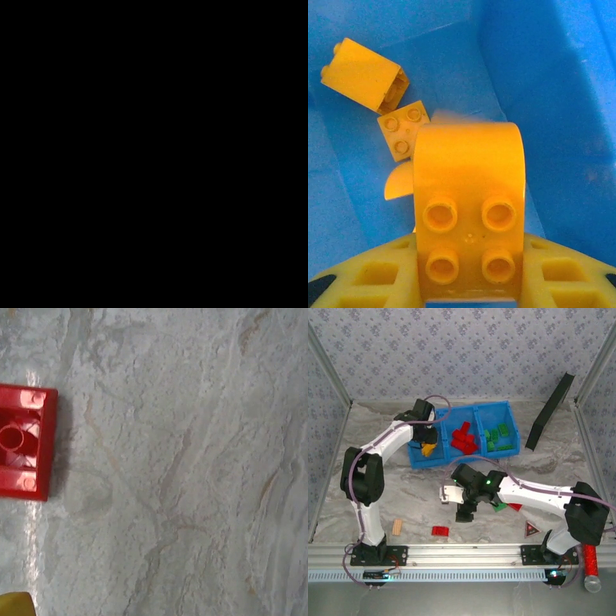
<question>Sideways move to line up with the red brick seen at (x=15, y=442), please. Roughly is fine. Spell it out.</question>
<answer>left by eight centimetres</answer>
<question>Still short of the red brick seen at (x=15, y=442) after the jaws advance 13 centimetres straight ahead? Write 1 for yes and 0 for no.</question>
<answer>0</answer>
